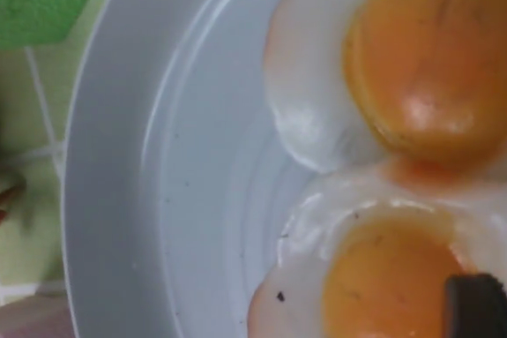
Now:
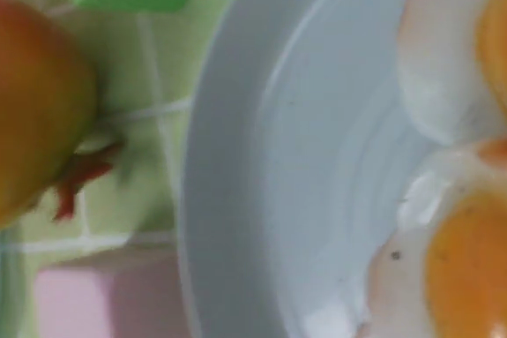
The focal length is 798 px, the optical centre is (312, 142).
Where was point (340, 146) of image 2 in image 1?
[227, 181]
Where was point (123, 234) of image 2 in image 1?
[30, 283]
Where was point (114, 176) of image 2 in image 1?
[16, 221]
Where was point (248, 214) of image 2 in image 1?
[142, 256]
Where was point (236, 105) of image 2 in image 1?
[118, 143]
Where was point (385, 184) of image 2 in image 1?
[274, 219]
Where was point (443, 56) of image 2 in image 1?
[313, 80]
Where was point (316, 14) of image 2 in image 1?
[189, 42]
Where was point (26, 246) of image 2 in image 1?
out of view
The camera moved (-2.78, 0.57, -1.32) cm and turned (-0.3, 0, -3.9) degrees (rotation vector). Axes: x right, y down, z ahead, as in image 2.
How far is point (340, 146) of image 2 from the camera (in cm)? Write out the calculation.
Same point in image 1: (227, 181)
Lens distortion: small
With the camera's turn undone = (227, 181) rotated by (0.3, 0, 3.9) degrees = (225, 171)
Shift in x = 225 - 340 = -115 px
Pixels from centre = 225 - 312 = -87 px
Depth = (focal length * move right - pixels from centre * move ahead) / shift = (798 * (-2.78) - (-87) * (-1.32)) / (-115) = (-2218.44 - 114.84) / (-115) = -2333.28 / (-115) = 20.3 cm
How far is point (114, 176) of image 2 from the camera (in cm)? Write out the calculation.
Same point in image 1: (16, 221)
Lens distortion: small
With the camera's turn undone = (16, 221) rotated by (0.3, 0, 3.9) degrees = (12, 196)
Shift in x = 12 - 114 = -102 px
Pixels from centre = 12 - 312 = -300 px
Depth = (focal length * move right - pixels from centre * move ahead) / shift = (798 * (-2.78) - (-300) * (-1.32)) / (-102) = (-2218.44 - 396) / (-102) = -2614.44 / (-102) = 25.6 cm
